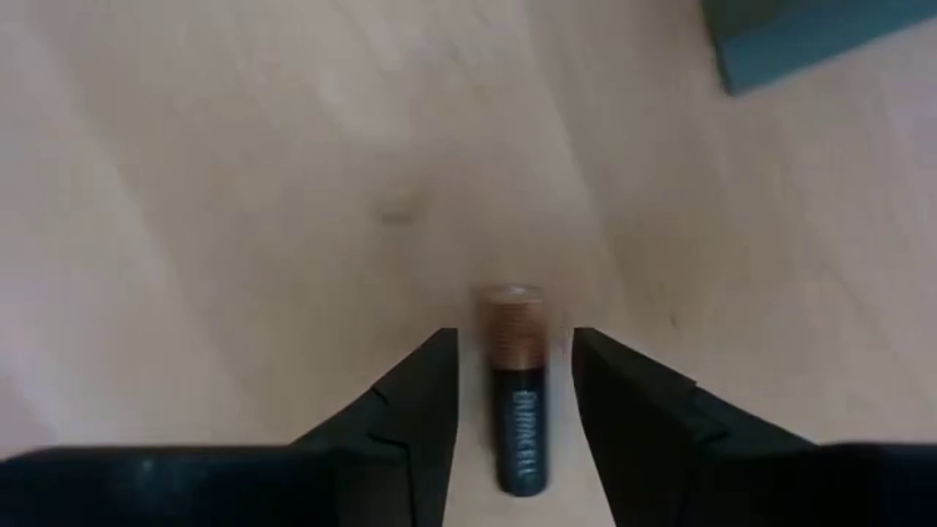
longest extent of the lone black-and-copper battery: 49 millimetres
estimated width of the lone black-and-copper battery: 12 millimetres
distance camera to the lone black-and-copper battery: 105 millimetres
